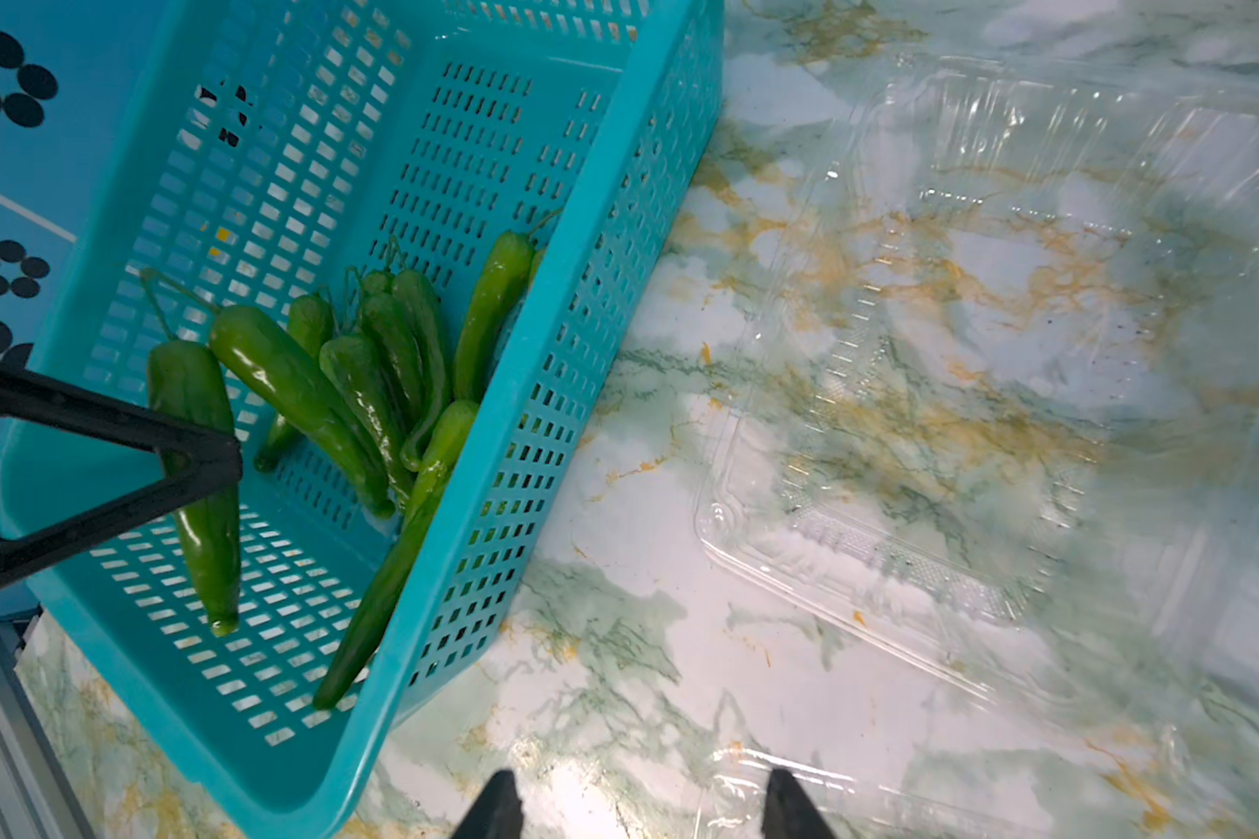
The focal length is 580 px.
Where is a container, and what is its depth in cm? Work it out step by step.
Pixel: (1043, 334)
Edge pixels: (912, 662), (1147, 71)
Span in pixels = sqrt((1147 - 912)**2 + (662 - 71)**2) = 636 px
True span ~ 22.5 cm
Distance from the camera = focal length * true span / span in pixels = 580 * 22.5 / 636 = 20.5 cm
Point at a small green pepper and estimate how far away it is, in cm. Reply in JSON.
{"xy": [351, 363], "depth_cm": 28.5}
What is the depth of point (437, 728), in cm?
28.6
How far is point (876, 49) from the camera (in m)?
0.257
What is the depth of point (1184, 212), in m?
0.208
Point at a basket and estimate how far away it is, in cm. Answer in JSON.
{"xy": [427, 101], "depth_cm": 35.1}
